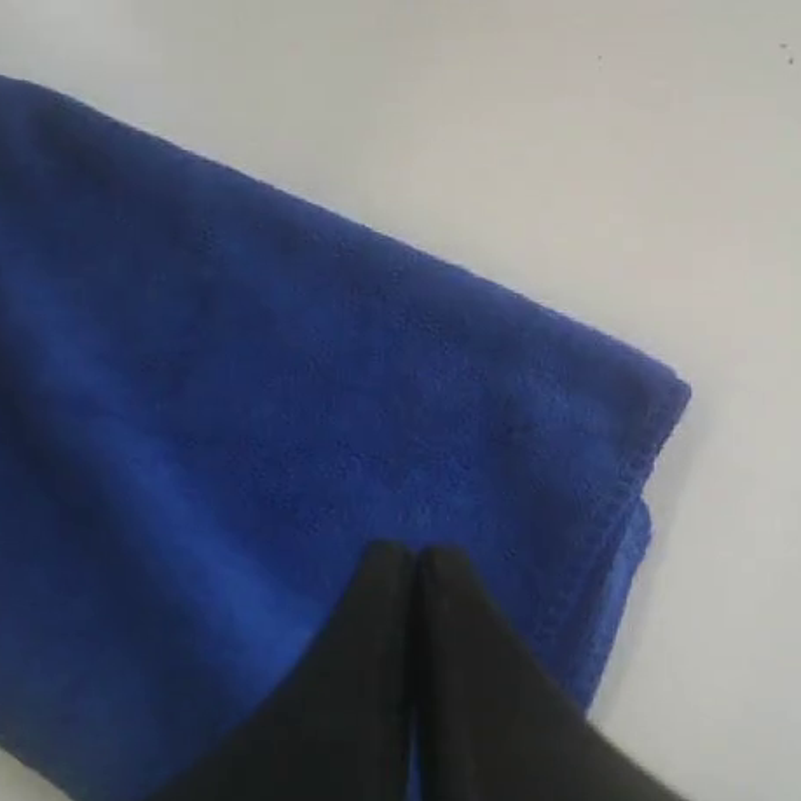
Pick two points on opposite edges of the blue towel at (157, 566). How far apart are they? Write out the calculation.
Physical size ≈ 18.4 cm
Opposite edges: (62, 787), (313, 207)
Size in the image = √((313 − 62)² + (787 − 207)²) = 632 px
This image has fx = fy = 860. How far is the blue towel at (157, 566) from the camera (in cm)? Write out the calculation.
Distance = focal length × physical size / size in the image = 860 × 18.4 / 632 = 25.0 cm
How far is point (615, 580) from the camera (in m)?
0.229
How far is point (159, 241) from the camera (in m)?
0.282
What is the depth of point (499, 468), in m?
0.240
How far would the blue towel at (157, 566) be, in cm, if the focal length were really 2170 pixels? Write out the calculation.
Distance = focal length × physical size / size in the image = 2170 × 18.4 / 632 = 63.2 cm
